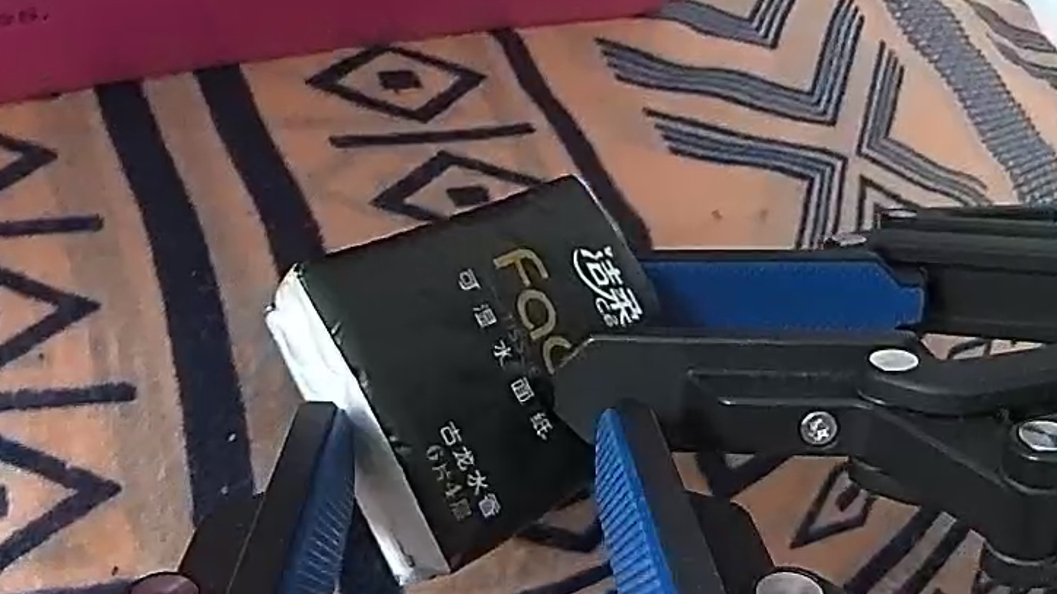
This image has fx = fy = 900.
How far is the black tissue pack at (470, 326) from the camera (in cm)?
13.6
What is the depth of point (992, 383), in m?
0.098
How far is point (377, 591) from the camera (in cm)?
13.1
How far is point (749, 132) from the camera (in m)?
0.240
